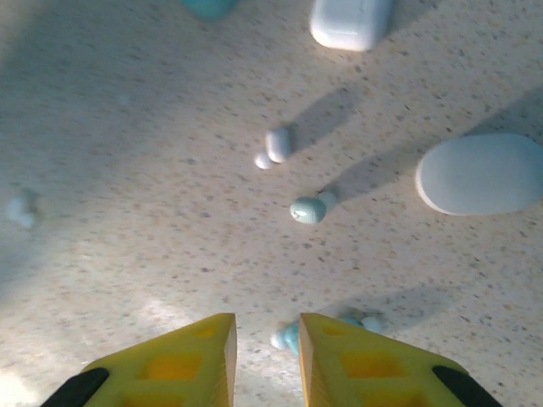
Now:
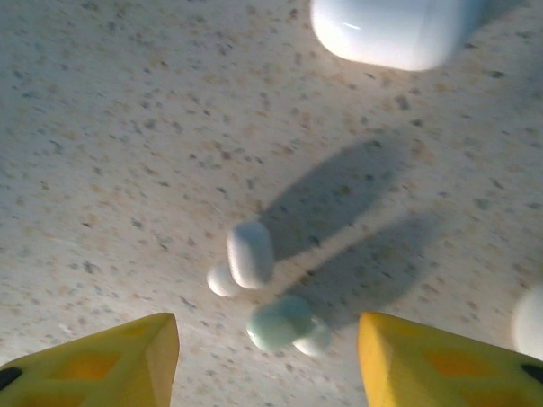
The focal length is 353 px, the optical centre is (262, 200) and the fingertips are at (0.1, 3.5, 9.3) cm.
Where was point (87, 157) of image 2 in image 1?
[195, 103]
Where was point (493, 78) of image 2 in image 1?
[402, 55]
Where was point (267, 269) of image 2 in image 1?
[287, 152]
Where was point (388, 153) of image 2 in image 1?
[351, 94]
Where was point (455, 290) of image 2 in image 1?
[387, 164]
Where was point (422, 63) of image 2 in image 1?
[363, 46]
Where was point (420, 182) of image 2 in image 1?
[367, 108]
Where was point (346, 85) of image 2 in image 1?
[329, 61]
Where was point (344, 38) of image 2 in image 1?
[324, 36]
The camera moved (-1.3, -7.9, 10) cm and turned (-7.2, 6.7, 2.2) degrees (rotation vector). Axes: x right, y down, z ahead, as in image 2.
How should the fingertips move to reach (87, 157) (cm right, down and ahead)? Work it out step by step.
Match in image 1: (195, 103)
Lens distortion: small
With the camera's turn undone = (195, 103) rotated by (7.2, -6.7, -2.2) degrees = (142, 53)
Disparity in y = 53 − 157 = -104 px
Pixels from centre = 53 − 200 = -147 px
Depth = (focal length × move down − pixels from centre × move ahead) / disparity = (353 × (-7.9) − (-147) × 10) / (-104) = (-2788.7 − (-1470)) / (-104) = -1318.7 / (-104) = 12.7 cm
Right of the camera = (x − centre x) × depth / focal length = (87 − 262) × 12.7 / 353 = -6.3 cm
Down from the camera = (y − centre y) × depth / focal length = (157 − 200) × 12.7 / 353 = -1.5 cm
From the fingertips = (right, down, depth) − fingertips = (-6.3, -1.5, 12.7) − (0.1, 3.5, 9.3) = (-6.4, -5.0, 3.4) cm
Is that point where the fingertips would close? no
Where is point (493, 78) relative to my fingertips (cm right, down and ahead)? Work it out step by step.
Match in image 1: (402, 55)
Lens distortion: small
With the camera's turn undone = (402, 55) rotated by (7.2, -6.7, -2.2) degrees = (357, 2)
Disparity in x = 357 − 493 = -136 px
Pixels from centre = 357 − 262 = 95 px
Depth = (focal length × move right − pixels from centre × move ahead) / disparity = (353 × (-1.3) − 95 × 10) / (-136) = (-458.9 − 950) / (-136) = -1408.9 / (-136) = 10.4 cm
Right of the camera = (x − centre x) × depth / focal length = (493 − 262) × 10.4 / 353 = 6.8 cm
Down from the camera = (y − centre y) × depth / focal length = (78 − 200) × 10.4 / 353 = -3.6 cm
From the fingertips = (right, down, depth) − fingertips = (6.8, -3.6, 10.4) − (0.1, 3.5, 9.3) = (6.7, -7.1, 1.1) cm
Is that point where the fingertips would close? no
